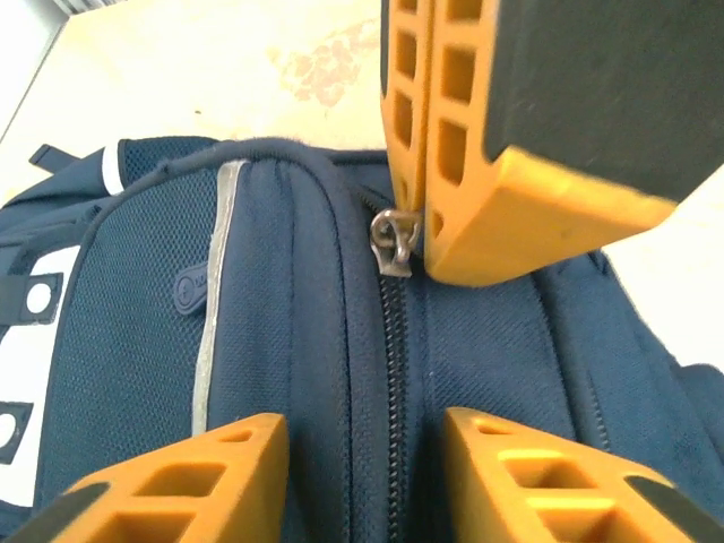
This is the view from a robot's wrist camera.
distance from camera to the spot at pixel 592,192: 0.064 m
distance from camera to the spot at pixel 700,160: 0.066 m
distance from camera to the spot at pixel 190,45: 0.457 m
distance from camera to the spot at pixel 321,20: 0.414 m
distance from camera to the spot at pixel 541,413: 0.094 m
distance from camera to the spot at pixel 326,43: 0.397 m
